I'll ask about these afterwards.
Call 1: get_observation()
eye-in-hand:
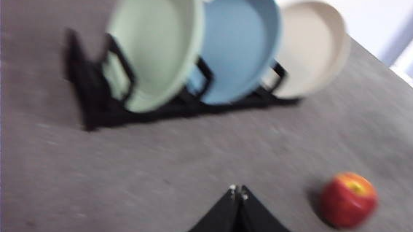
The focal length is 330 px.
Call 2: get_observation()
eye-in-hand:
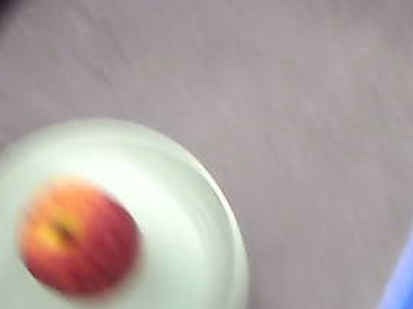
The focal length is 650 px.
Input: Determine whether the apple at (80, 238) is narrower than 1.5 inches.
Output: No.
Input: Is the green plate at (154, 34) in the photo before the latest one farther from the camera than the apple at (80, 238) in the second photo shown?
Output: Yes.
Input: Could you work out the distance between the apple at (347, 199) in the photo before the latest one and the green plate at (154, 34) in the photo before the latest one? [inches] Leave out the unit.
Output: 14
